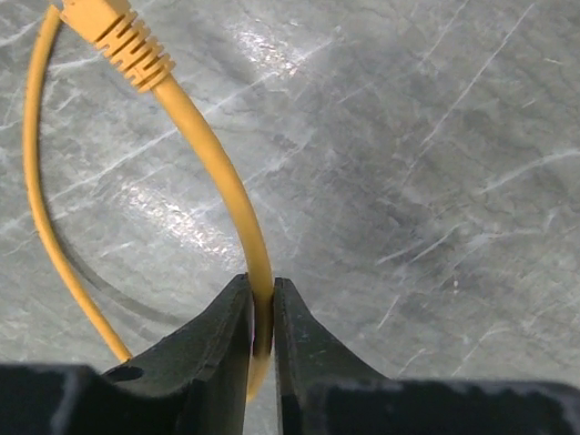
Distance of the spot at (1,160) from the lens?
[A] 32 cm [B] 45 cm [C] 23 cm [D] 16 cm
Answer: [C] 23 cm
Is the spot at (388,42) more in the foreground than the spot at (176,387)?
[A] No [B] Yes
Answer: [A] No
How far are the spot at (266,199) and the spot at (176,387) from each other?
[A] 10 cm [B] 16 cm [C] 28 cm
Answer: [B] 16 cm
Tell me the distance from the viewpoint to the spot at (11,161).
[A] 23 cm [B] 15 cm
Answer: [A] 23 cm
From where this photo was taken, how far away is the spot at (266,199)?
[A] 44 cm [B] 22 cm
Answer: [B] 22 cm
